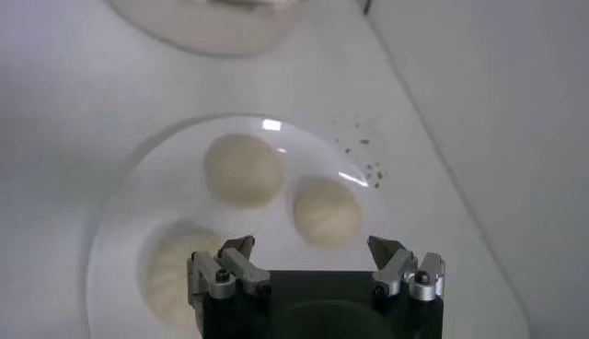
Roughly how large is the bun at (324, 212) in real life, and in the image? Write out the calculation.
True span ≈ 8.7 cm
Edges: (302, 187), (349, 240)
Span in the image = sqrt((349 - 302)^2 + (240 - 187)^2) = 71 px
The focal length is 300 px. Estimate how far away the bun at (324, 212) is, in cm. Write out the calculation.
Depth = focal length * true span / span in the image = 300 * 8.7 / 71 = 36.8 cm
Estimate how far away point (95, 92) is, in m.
0.322
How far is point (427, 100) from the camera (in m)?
0.529
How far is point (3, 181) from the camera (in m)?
0.259
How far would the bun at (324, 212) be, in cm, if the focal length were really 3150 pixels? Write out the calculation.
Depth = focal length * true span / span in the image = 3150 * 8.7 / 71 = 386.0 cm
